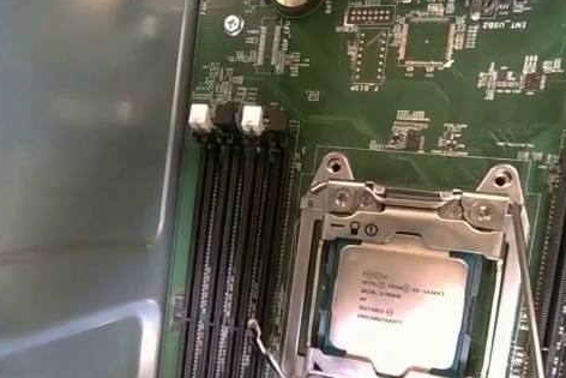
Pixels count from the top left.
[INFO] the green board located at (343,101) to the cpu located at (397,312) straight line: 8 cm
[INFO] width of the cpu in scene: 4 cm
[INFO] the green board depth from viewpoint: 17 cm
